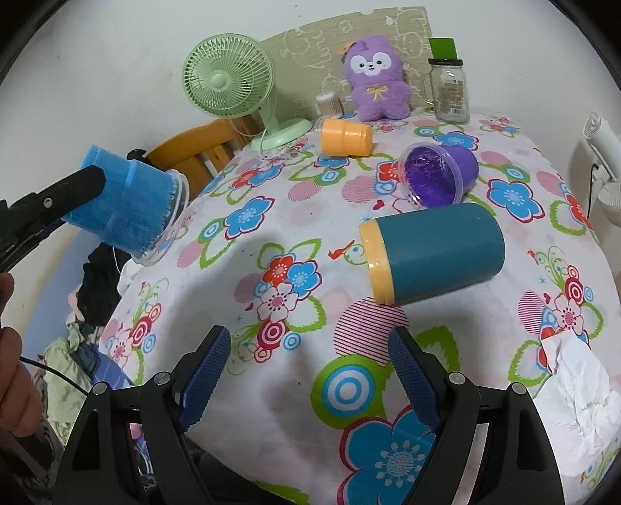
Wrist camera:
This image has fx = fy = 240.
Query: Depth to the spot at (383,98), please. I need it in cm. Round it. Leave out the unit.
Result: 40
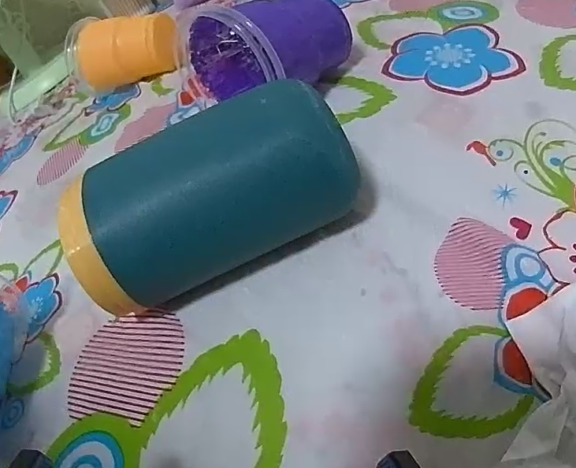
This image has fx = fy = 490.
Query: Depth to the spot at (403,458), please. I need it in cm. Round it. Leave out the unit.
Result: 10
